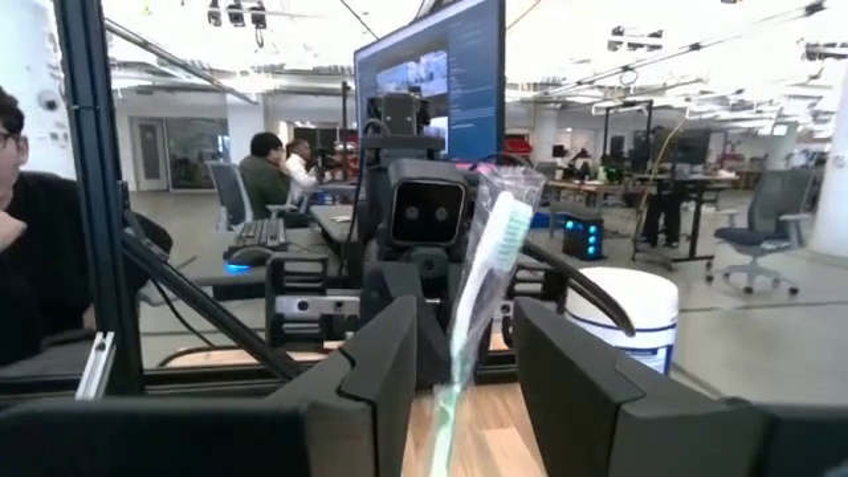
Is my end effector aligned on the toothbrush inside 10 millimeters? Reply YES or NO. NO
